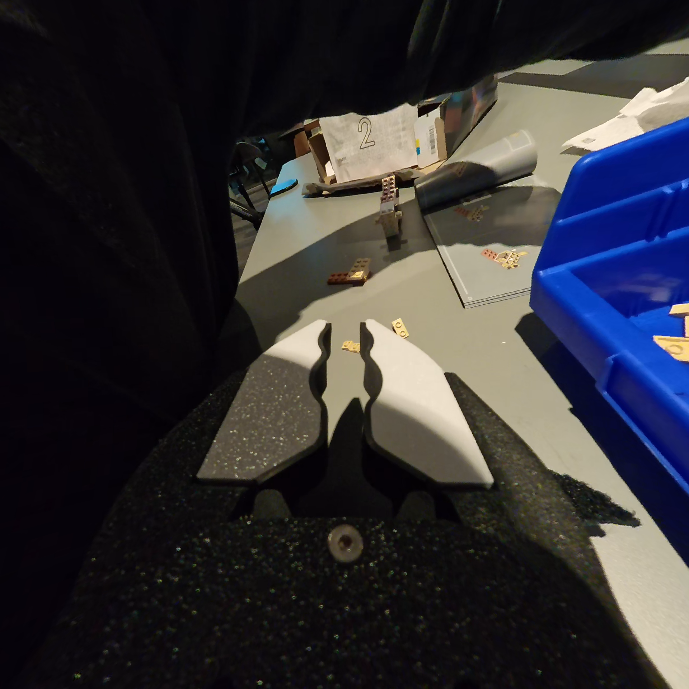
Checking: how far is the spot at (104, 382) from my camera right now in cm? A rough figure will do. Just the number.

15

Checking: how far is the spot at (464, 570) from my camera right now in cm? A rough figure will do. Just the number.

5

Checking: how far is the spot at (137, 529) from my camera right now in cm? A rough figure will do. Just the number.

5

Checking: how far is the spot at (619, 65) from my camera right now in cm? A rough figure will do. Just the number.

48

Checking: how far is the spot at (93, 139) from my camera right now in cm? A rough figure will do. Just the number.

13

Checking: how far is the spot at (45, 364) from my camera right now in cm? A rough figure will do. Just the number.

12

